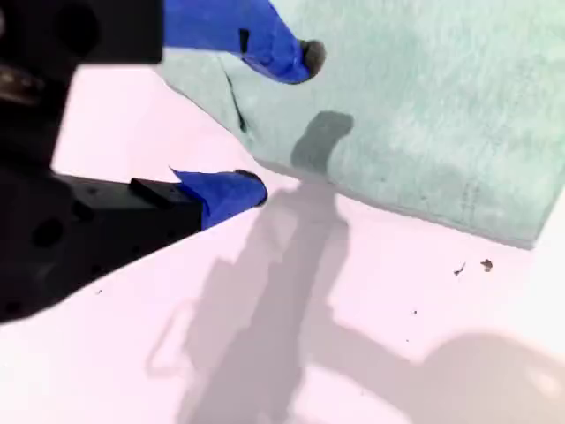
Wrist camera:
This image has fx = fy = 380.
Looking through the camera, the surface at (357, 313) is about 133 mm away.
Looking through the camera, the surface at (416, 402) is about 117 mm away.
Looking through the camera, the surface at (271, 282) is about 155 mm away.
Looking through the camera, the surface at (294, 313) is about 146 mm away.
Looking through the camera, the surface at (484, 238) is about 119 mm away.
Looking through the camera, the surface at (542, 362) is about 103 mm away.
